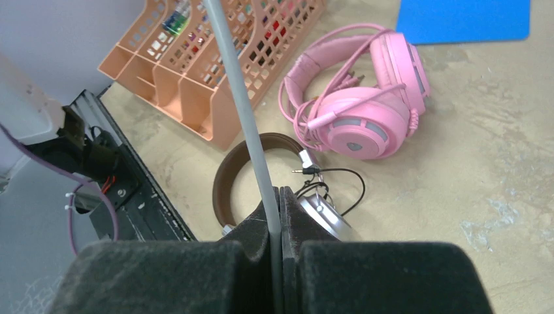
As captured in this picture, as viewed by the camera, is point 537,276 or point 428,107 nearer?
point 537,276

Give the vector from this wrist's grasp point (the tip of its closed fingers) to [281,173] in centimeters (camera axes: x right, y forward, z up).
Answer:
(0.0, 26.4, -0.1)

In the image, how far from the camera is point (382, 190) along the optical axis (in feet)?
1.149

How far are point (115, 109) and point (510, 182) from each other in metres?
0.726

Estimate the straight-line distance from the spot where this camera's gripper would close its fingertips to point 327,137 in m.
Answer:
0.194

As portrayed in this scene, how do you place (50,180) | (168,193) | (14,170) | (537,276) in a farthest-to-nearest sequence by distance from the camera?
(14,170)
(50,180)
(168,193)
(537,276)

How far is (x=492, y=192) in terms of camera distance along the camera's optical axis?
0.305 meters

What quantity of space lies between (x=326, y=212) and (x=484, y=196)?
0.175 m

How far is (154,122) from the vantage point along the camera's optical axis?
0.570m

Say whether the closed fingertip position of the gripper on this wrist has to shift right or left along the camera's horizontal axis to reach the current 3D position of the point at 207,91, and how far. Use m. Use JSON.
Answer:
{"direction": "left", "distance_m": 0.112}

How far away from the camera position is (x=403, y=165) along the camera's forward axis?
35.2 cm

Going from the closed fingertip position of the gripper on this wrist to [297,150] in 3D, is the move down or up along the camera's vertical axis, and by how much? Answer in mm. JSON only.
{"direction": "up", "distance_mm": 30}

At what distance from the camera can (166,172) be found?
0.504 metres

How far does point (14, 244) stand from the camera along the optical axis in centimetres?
58.2

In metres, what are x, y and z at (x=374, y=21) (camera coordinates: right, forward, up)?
(0.148, 0.455, 0.226)

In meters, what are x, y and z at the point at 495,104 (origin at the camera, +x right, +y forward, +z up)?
(0.256, 0.337, 0.068)

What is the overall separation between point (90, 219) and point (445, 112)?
0.612 meters

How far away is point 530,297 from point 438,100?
23.3cm

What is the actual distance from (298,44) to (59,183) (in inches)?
22.75

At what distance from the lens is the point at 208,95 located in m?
0.449

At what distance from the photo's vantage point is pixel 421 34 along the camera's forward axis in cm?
40.9

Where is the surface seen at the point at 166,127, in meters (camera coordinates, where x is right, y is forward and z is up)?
(-0.226, 0.550, 0.066)

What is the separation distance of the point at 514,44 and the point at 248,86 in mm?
363

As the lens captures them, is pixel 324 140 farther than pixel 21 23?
No

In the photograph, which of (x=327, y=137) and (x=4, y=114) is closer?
(x=327, y=137)

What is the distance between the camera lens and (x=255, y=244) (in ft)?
0.247

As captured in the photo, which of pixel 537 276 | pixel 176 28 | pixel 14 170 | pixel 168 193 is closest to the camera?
pixel 537 276
